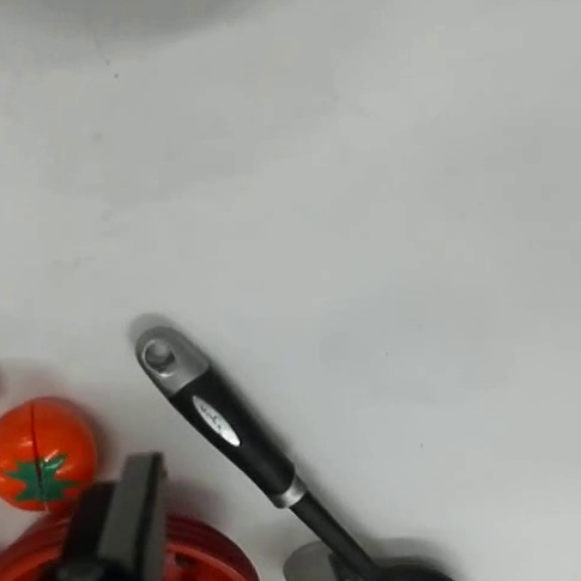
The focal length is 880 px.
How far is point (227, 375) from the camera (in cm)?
47.5
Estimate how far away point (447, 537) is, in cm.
56.9
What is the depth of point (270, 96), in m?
0.396
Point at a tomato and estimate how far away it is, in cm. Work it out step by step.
Location: (40, 446)
Endpoints: (0, 496), (81, 415)
Size in the image = √((81 - 0)² + (496 - 415)²) = 115 px
Real size ≈ 5.8 cm
Distance from the camera = focal length × real size / size in the image = 880 × 5.8 / 115 = 44.4 cm
